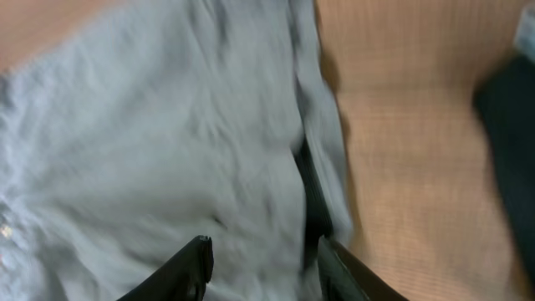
**Question:** The grey cloth at <160, 115> sits on which side of the fingers, left or right?
**Answer:** Left, no doubt.

**Question:** Guess how far the grey cloth at <160, 115> is from the lens. (Unit: centimeters)
**Answer:** The depth is 25.9 cm.

